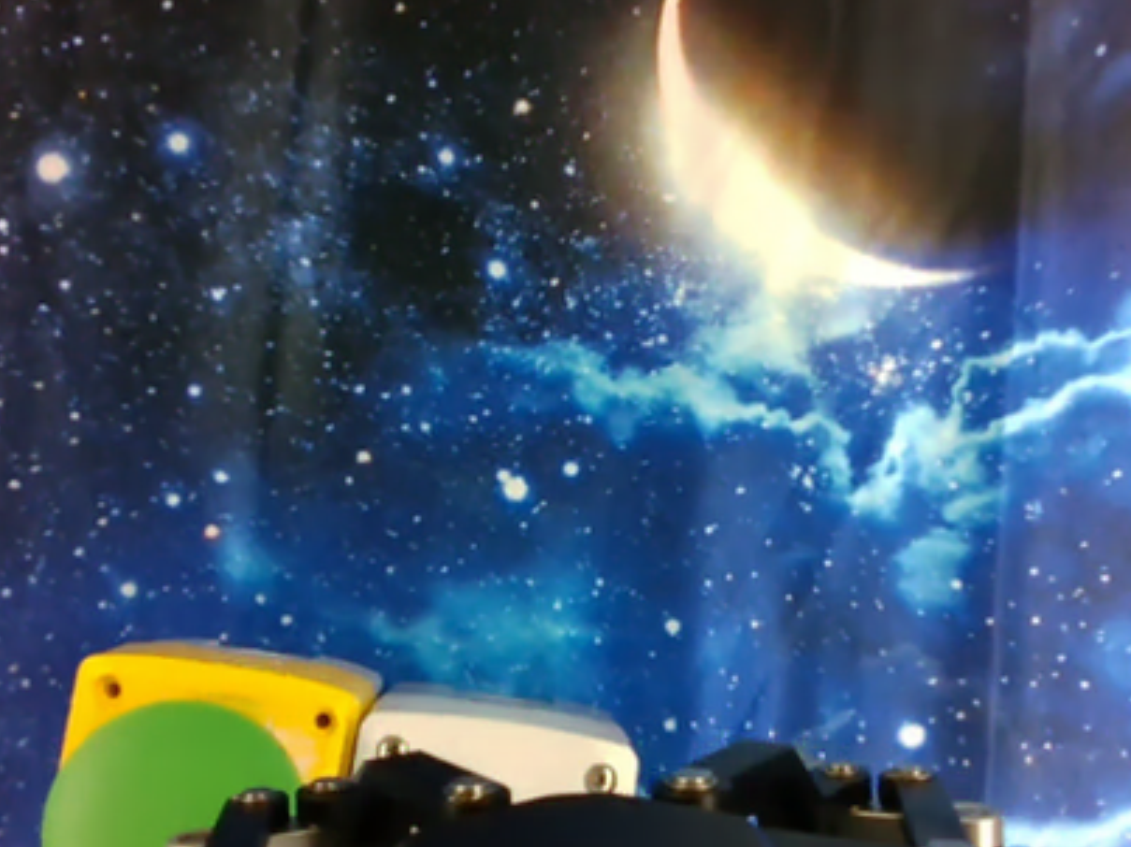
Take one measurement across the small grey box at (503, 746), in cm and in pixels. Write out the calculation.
True span ≈ 7.0 cm
Edge pixels: (363, 726), (638, 766)
Span in pixels = sqrt((638 - 363)^2 + (766 - 726)^2) = 278 px
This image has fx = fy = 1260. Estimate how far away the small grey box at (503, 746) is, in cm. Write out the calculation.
Distance from the camera = focal length * true span / span in pixels = 1260 * 7.0 / 278 = 31.7 cm
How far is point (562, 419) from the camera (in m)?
0.397
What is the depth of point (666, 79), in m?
0.407
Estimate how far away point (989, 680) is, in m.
0.399
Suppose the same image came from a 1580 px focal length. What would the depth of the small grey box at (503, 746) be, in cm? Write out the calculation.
Distance from the camera = focal length * true span / span in pixels = 1580 * 7.0 / 278 = 39.8 cm
